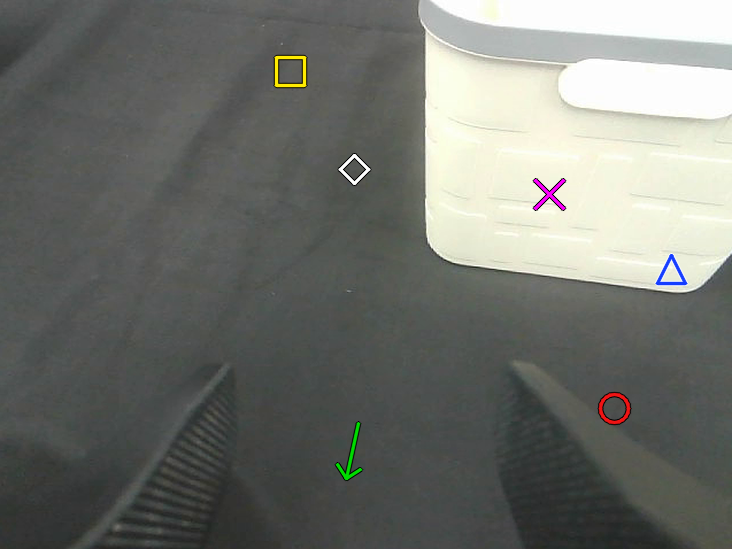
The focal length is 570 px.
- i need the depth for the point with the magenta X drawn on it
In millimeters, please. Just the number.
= 375
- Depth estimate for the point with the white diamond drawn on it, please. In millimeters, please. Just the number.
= 528
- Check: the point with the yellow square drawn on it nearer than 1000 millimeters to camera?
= yes
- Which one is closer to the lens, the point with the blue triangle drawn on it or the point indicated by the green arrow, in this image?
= point indicated by the green arrow
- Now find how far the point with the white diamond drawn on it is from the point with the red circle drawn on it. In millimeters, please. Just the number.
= 292
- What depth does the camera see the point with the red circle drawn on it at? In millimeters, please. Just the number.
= 385
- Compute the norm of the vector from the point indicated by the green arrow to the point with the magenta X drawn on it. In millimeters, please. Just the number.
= 221
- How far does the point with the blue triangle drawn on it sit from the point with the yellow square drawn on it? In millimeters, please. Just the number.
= 426
